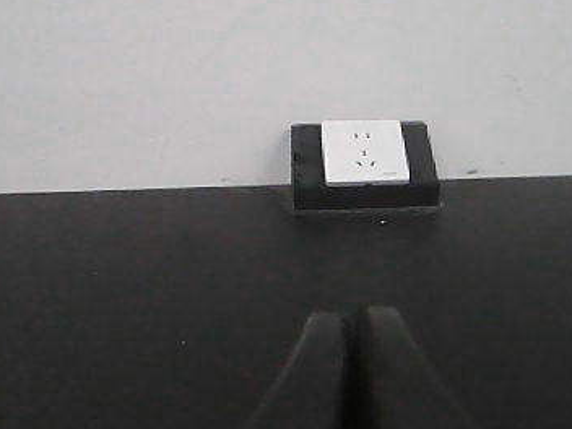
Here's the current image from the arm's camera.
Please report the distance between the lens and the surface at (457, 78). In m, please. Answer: Somewhere near 0.847 metres.
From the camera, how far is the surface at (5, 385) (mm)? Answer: Somewhere near 524 millimetres.
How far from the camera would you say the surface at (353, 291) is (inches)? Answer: The surface at (353, 291) sits about 24.5 inches away.
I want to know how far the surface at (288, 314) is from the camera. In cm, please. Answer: 59.3 centimetres.
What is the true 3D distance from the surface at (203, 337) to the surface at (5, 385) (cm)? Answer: I get 12.6 centimetres.
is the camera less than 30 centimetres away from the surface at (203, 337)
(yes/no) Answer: no
